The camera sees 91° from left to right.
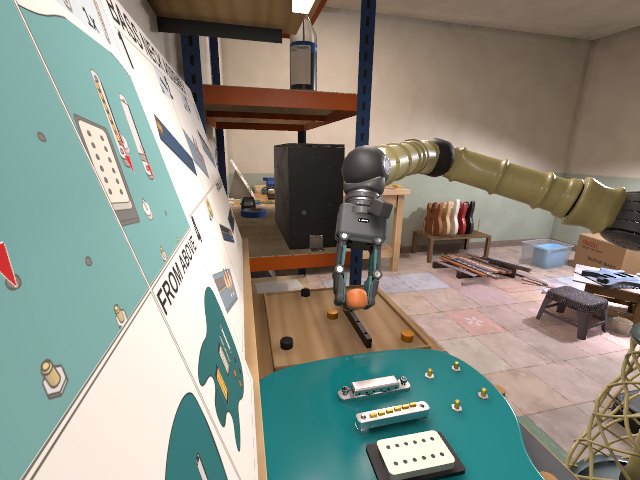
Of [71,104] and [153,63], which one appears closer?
[71,104]

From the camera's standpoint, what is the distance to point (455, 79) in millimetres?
3595

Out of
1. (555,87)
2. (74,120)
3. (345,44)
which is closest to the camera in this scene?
(74,120)

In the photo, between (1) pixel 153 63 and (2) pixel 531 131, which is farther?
(2) pixel 531 131

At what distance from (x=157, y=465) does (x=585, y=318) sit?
2.832 m

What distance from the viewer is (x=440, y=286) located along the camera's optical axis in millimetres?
3031

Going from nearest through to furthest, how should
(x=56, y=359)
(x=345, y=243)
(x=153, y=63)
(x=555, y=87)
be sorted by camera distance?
(x=56, y=359) < (x=153, y=63) < (x=345, y=243) < (x=555, y=87)

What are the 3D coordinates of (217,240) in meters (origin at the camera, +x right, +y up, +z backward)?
(-0.112, -0.001, -0.346)

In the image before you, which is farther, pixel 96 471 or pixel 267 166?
pixel 267 166

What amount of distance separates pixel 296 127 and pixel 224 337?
158.0 cm

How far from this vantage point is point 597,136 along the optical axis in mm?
3878

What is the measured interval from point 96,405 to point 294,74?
3.097 ft

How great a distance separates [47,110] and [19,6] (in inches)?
1.26

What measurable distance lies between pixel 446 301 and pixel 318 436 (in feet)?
8.637

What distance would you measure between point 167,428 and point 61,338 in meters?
0.050

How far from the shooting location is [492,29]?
3.543 metres

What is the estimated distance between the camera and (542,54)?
376.7 cm

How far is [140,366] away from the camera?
0.306 ft

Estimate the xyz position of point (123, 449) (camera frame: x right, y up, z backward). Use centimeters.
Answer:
(-4.6, -4.9, -7.4)

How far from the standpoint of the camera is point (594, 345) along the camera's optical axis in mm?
2123

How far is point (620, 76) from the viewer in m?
3.615

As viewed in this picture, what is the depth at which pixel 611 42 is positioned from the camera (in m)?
3.685

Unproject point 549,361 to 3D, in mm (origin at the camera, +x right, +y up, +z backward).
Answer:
(1419, -751, -1951)
